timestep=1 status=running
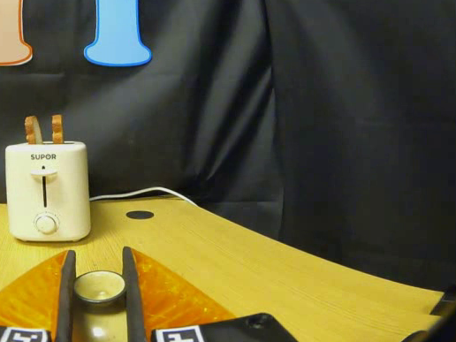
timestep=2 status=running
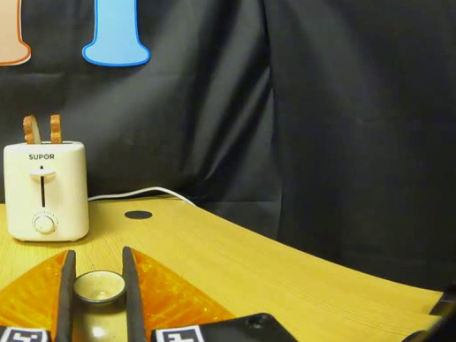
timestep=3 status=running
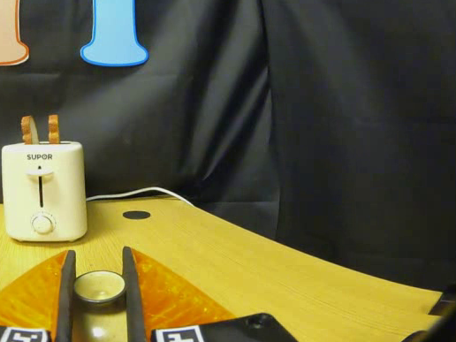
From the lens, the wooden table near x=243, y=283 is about 33.5 cm away.
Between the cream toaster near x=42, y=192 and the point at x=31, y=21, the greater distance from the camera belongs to the point at x=31, y=21.
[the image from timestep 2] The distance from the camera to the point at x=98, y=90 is 62.6 cm.
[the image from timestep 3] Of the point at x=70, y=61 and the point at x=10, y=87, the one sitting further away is the point at x=70, y=61.
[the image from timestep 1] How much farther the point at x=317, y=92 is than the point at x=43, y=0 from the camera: 33.6 cm.
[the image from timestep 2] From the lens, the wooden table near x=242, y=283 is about 33.6 cm away.
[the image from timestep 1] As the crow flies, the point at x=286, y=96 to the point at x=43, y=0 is 76.2 cm.
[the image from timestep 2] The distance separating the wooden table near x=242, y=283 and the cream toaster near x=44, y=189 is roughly 32.4 cm.
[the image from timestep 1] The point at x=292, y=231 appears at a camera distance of 89.9 cm.
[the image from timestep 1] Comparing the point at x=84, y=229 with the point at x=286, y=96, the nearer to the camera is the point at x=84, y=229.
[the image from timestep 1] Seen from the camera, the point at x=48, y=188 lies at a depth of 36.3 cm.
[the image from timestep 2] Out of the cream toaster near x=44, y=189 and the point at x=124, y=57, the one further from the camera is the point at x=124, y=57.
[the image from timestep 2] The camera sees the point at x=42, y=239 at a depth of 37.0 cm.
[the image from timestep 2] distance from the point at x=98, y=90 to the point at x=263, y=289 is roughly 62.2 cm
